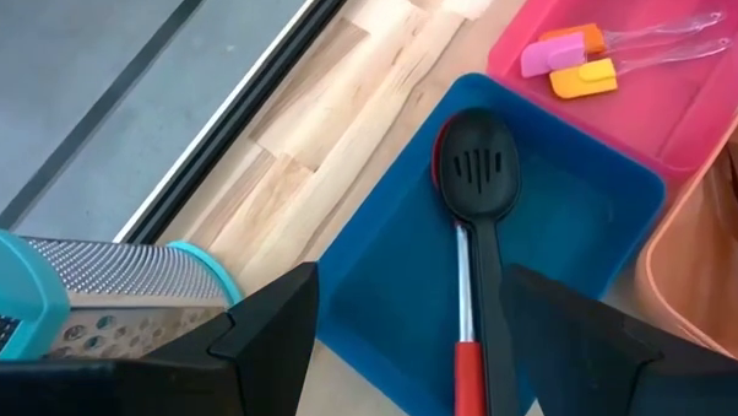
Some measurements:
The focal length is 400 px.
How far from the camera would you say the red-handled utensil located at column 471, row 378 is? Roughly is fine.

27 cm

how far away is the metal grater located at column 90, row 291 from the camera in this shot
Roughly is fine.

24 cm

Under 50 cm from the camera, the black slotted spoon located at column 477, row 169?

Yes

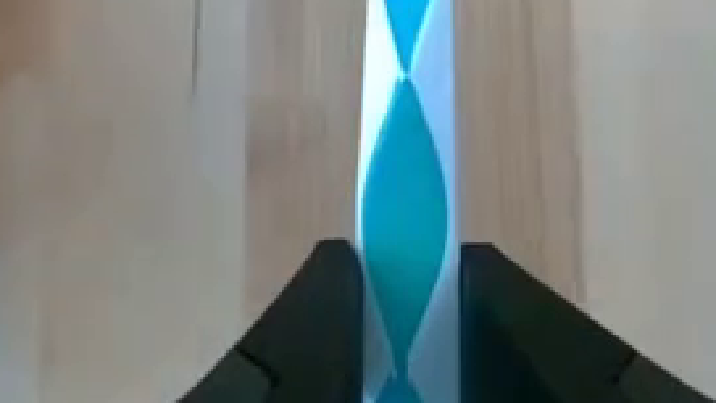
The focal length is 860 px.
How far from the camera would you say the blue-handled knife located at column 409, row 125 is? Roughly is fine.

10 cm

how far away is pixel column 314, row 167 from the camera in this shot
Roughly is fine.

19 cm

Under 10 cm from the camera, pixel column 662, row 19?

No

